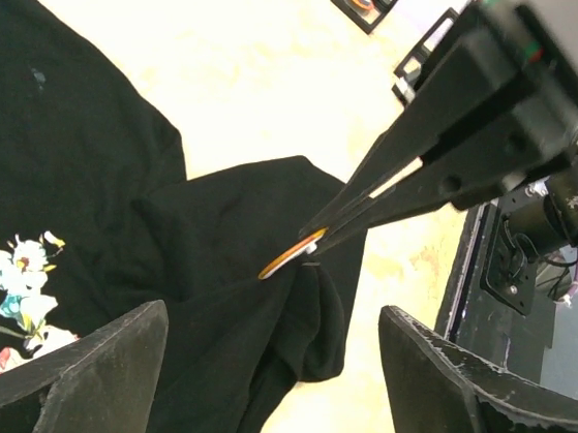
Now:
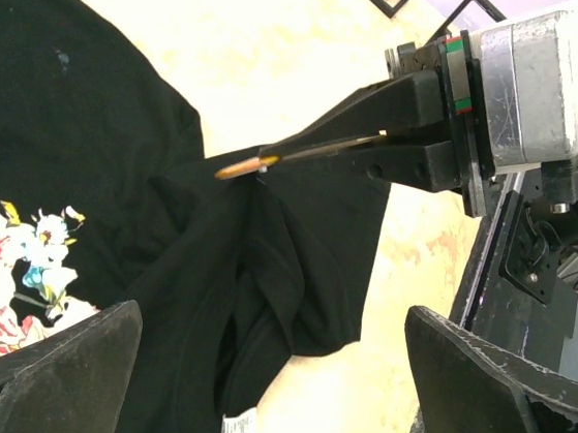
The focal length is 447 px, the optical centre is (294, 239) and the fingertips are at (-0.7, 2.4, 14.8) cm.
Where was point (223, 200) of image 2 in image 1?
[210, 223]
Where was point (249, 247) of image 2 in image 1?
[239, 271]
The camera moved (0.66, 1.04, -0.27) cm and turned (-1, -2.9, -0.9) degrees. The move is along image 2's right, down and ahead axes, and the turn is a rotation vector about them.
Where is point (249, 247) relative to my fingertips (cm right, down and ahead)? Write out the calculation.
In image 1: (239, 271)
Lens distortion: small
With the camera's turn undone = (239, 271) rotated by (1, 2.9, 0.9) degrees = (261, 262)
Parallax in y = 262 - 247 = 15 px
Pixels from centre = 262 - 239 = 23 px
Depth = (focal length * move down - pixels from centre * move ahead) / parallax = (447 * 1.04 - 23 * (-0.27)) / 15 = (464.88 - (-6.21)) / 15 = 471.09 / 15 = 31.4 cm
Right of the camera = (x - centre x) * depth / focal length = (249 - 294) * 31.4 / 447 = -3.2 cm
Down from the camera = (y - centre y) * depth / focal length = (247 - 239) * 31.4 / 447 = 0.6 cm
Offset = (right, down, depth) - fingertips = (-3.2, 0.6, 31.4) - (-0.7, 2.4, 14.8) = (-2.5, -1.8, 16.6) cm
Is that point where the fingertips would close? no
